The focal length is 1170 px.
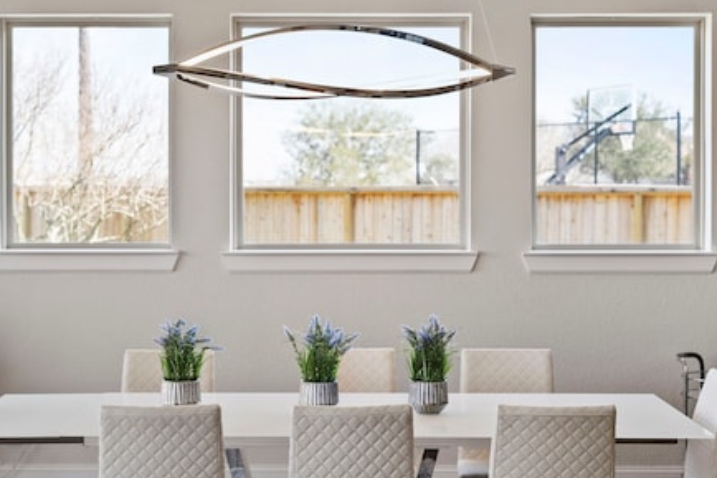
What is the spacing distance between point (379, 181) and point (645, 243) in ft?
4.34

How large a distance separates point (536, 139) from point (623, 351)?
43.0 inches

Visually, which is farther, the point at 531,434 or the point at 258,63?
the point at 258,63

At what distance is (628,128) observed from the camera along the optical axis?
18.7 ft

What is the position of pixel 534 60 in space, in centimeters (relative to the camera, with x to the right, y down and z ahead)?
(84, -85, 559)

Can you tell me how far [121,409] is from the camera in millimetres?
3460

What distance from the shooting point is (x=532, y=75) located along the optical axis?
5.56 metres

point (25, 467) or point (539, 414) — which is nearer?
point (539, 414)

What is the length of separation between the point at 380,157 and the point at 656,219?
137 centimetres

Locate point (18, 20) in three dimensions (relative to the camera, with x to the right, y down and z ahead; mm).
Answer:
(-1630, -1047, 5562)

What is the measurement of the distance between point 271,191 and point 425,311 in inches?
37.1

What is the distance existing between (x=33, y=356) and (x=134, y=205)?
33.9 inches

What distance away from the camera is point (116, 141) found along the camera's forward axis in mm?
5635

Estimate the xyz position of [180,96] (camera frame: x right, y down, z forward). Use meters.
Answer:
(-0.84, -0.68, 5.53)

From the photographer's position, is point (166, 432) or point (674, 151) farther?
point (674, 151)

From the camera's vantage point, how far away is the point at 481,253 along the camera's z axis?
555cm

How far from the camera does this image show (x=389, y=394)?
15.2ft

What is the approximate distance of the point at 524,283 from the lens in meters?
5.56

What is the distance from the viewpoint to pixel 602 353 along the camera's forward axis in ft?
18.3

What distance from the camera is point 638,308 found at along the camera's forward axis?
18.3ft

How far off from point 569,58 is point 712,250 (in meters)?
1.14
